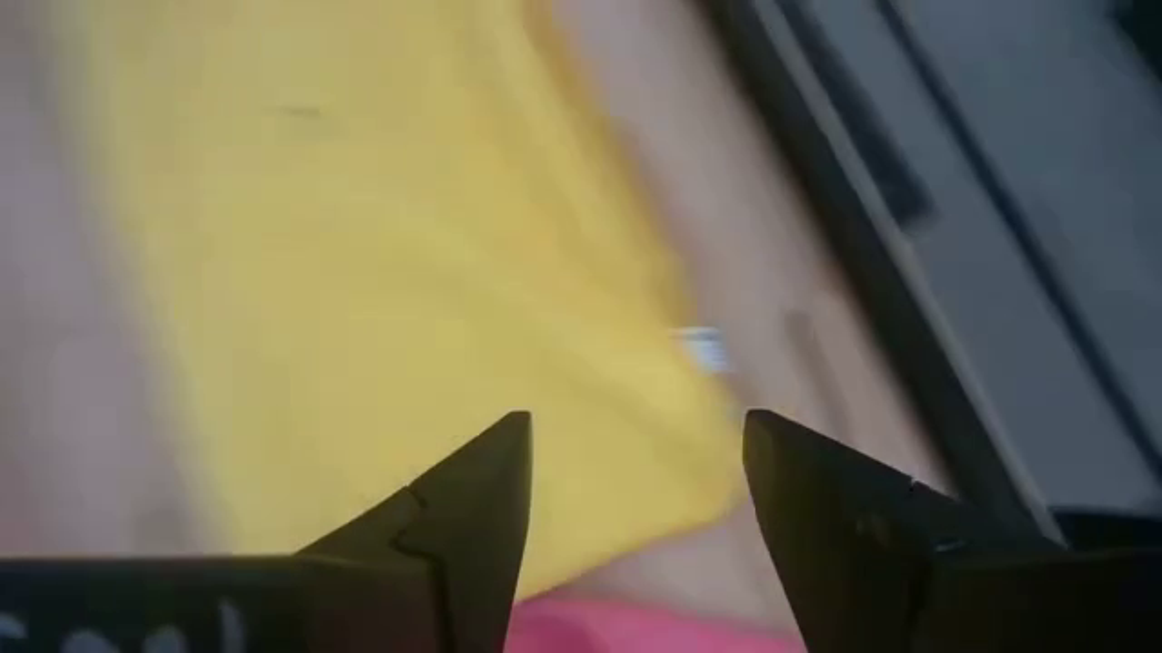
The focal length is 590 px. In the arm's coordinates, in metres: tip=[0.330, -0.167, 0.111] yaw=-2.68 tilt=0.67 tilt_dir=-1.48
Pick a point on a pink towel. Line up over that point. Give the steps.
Pink towel: at (558, 624)
Going straight down, the gripper lands at: (522, 456)
Offset right in the picture ~ 0.014 m
Offset up in the picture ~ -0.059 m
Picture right, in the arm's axes = (cos(yaw), sin(yaw)) = (cos(-2.68), sin(-2.68)) = (-0.895, -0.445)
Picture up, in the arm's axes = (-sin(yaw), cos(yaw)) = (0.445, -0.895)
Move = offset right * picture right + offset up * picture up = 0.014 * (-0.895, -0.445) + (-0.059) * (0.445, -0.895) = (-0.039, 0.047) m
New position = tip + move = (0.330, -0.167) + (-0.039, 0.047) = (0.291, -0.120) m
Distance to move = sqrt((-0.039)**2 + 0.047**2) = 0.061 m
Lined up to begin with (within 0.02 m)? 0.061 >= 0.02, so no
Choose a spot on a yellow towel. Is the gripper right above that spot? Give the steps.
Yellow towel: at (389, 243)
Going straight down, the gripper lands at: (522, 456)
Offset right in the picture ~ -0.056 m
Offset up in the picture ~ 0.080 m
Picture right, in the arm's axes = (cos(yaw), sin(yaw)) = (cos(-2.68), sin(-2.68)) = (-0.895, -0.445)
Picture up, in the arm's axes = (-sin(yaw), cos(yaw)) = (0.445, -0.895)
Move = offset right * picture right + offset up * picture up = -0.056 * (-0.895, -0.445) + 0.080 * (0.445, -0.895) = (0.086, -0.047) m
New position = tip + move = (0.330, -0.167) + (0.086, -0.047) = (0.416, -0.214) m
Distance to move = sqrt(0.086**2 + (-0.047)**2) = 0.098 m
Lined up (within 0.02 m)? 0.098 >= 0.02, so no
